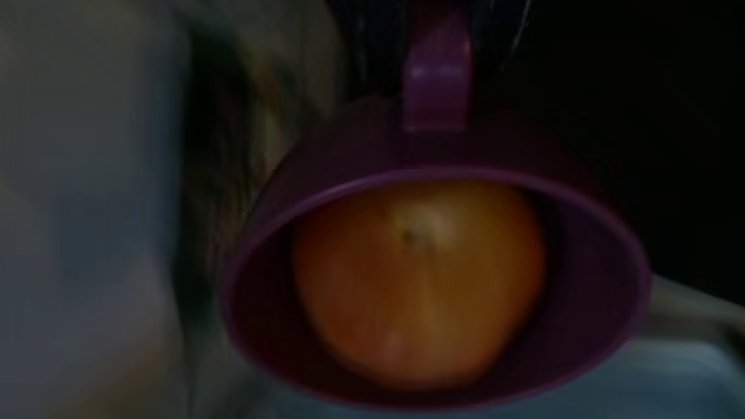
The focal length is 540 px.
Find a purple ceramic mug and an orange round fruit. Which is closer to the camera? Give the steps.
Purple ceramic mug: at (420, 128), depth ≈ 9.2 cm
Orange round fruit: at (420, 275), depth ≈ 11.2 cm
Comparison: 9.2 < 11.2
Closer: purple ceramic mug
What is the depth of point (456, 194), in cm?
11.0
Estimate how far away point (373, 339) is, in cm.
11.9
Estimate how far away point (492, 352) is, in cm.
12.2
